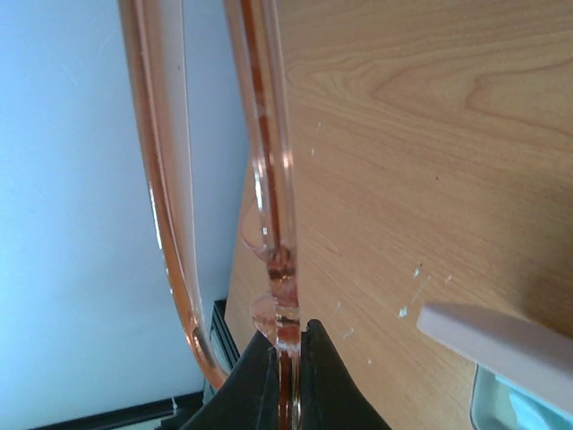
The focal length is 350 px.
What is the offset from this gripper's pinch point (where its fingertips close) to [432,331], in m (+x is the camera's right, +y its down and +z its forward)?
(0.071, 0.026, 0.076)

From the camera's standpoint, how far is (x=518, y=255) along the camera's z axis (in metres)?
0.21

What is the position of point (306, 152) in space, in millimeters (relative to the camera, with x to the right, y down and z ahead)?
(26, -77, 444)

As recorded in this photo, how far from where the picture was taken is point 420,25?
28.1 cm

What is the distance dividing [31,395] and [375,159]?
830mm

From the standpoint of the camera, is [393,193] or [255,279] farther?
[255,279]

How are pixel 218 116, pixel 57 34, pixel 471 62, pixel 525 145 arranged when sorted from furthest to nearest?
pixel 218 116 → pixel 57 34 → pixel 471 62 → pixel 525 145

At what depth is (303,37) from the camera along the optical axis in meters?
0.45

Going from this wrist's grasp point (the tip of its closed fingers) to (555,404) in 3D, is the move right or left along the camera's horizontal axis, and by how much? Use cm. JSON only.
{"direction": "right", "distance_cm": 9.4}

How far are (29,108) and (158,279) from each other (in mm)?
383

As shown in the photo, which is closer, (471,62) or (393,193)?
(471,62)

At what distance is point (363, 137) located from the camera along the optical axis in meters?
0.34

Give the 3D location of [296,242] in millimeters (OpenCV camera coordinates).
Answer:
(14, 38, 460)

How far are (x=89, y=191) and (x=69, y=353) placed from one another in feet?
1.16

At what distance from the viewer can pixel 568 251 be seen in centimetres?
18.9

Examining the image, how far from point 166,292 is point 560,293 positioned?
2.318 feet

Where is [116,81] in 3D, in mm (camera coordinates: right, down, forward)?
(-278, -217, 571)

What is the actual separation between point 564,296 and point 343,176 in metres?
0.22

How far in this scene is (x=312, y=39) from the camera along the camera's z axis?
432mm

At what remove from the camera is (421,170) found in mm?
280

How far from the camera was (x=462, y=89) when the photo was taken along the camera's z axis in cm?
24.7

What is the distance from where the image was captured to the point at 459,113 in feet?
0.82

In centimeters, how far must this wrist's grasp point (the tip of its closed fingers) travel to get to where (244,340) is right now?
58.8

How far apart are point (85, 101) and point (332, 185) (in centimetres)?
44.2

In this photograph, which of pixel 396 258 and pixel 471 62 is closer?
pixel 471 62

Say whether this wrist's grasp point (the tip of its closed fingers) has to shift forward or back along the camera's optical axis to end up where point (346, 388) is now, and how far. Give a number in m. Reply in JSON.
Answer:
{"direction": "back", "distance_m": 0.037}

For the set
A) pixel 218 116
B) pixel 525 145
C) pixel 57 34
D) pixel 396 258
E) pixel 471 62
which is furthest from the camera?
pixel 218 116
